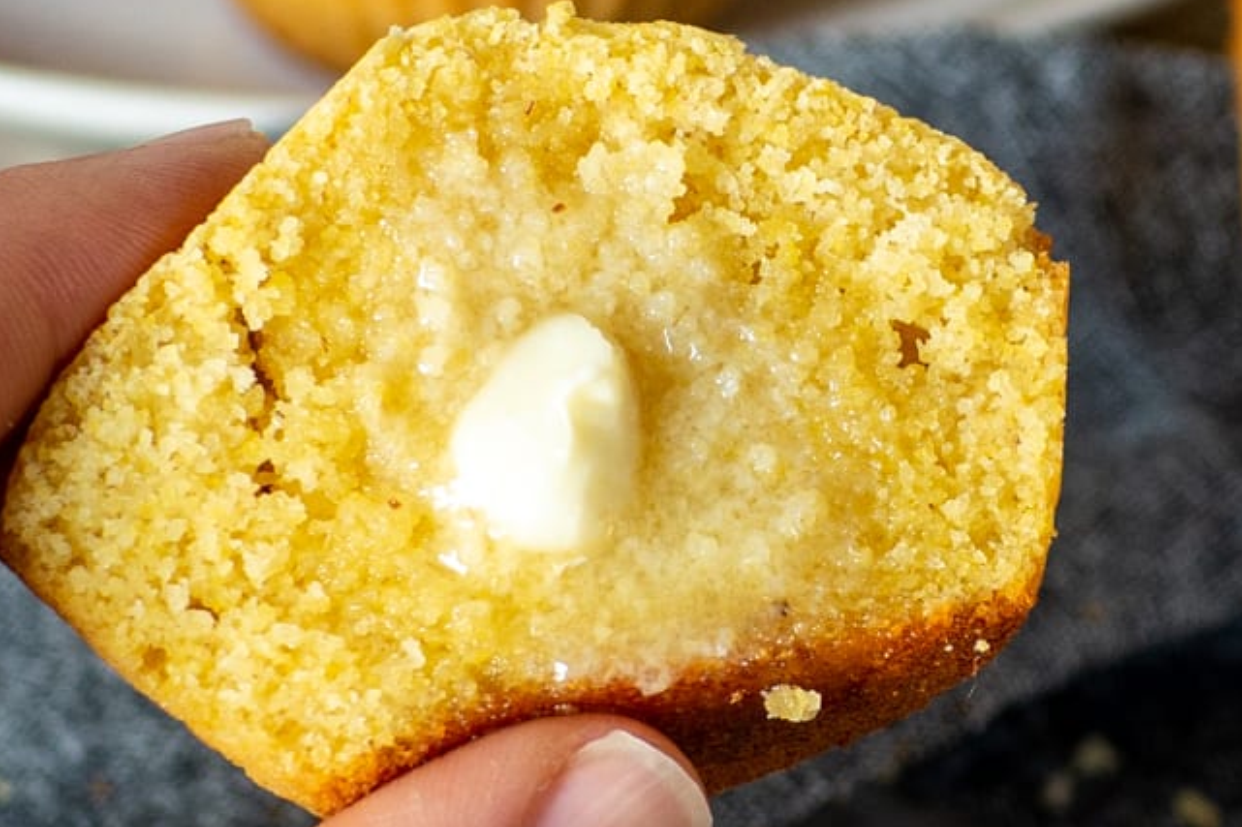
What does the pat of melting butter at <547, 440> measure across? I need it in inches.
That'd be about 0.4 in.
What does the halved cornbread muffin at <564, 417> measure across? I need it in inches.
That'd be about 2.7 in.
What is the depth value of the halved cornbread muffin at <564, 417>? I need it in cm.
It's about 22.5 cm away.
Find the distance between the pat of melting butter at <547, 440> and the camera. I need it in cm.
Somewhere near 22.5 cm.
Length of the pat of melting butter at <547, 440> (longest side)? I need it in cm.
It comes to about 1.7 cm.
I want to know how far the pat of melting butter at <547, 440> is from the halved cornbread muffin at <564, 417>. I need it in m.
~0.002 m
